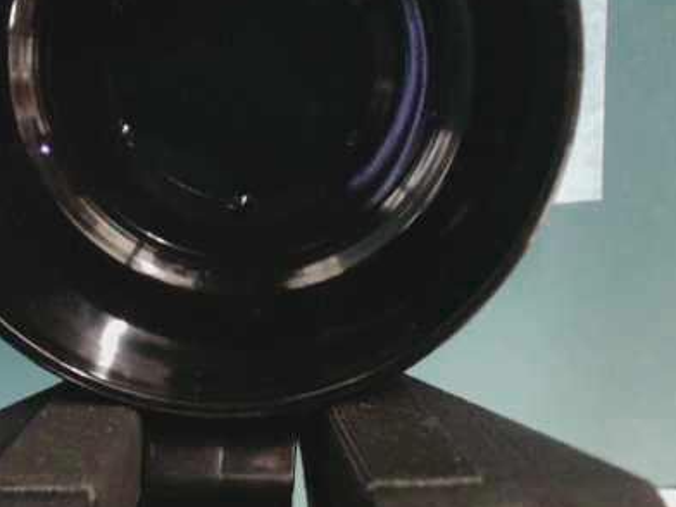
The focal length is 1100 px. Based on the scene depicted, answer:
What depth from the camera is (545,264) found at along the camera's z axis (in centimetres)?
18.1

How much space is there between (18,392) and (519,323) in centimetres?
8.6

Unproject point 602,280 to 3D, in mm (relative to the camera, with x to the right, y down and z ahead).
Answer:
(43, 4, 182)

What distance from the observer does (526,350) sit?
18.4 cm

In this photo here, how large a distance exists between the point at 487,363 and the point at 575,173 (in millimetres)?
34

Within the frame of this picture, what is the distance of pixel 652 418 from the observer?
0.186 m

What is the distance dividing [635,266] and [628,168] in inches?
0.63

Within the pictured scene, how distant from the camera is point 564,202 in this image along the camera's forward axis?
0.180 meters

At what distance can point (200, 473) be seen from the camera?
4.95 inches

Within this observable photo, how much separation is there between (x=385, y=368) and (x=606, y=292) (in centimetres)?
6.7

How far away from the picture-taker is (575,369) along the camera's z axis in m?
0.184

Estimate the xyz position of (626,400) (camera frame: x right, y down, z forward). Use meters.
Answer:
(0.048, 0.025, 0.185)

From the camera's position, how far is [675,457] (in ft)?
0.614

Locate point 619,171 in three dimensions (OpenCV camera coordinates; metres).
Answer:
(0.045, -0.013, 0.179)

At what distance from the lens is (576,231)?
18.0 cm

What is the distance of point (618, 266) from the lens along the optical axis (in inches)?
7.14

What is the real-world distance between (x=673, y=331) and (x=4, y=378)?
11.2 cm

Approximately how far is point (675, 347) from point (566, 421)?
0.021 meters
